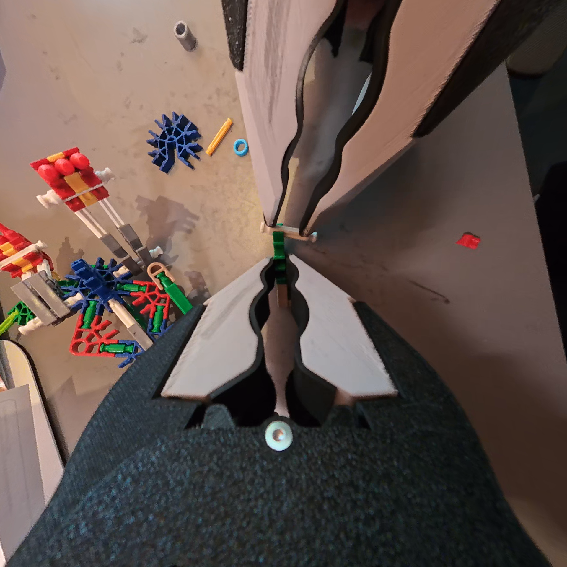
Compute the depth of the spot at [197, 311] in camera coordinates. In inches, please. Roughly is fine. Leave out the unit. 4
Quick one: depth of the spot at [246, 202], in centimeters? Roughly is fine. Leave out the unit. 16
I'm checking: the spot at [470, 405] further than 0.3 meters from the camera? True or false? False.
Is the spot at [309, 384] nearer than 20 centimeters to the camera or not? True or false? True.
